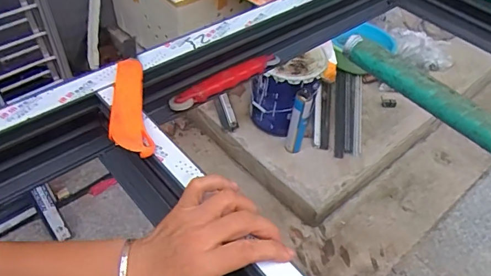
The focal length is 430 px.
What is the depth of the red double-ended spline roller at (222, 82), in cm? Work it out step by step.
Edges: (169, 108), (274, 56)
Actual span across the line of sight ≈ 17.0 cm
Span in pixels = √((274 − 169)² + (108 − 56)²) = 117 px
Distance from the camera = focal length × actual span ÷ span in pixels = 430 × 17.0 ÷ 117 = 62.5 cm
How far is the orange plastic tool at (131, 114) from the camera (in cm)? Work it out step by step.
Edges: (126, 59), (142, 158)
Actual span across the line of sight ≈ 10.9 cm
Span in pixels = √((142 − 126)² + (158 − 59)²) = 100 px
Distance from the camera = focal length × actual span ÷ span in pixels = 430 × 10.9 ÷ 100 = 46.9 cm
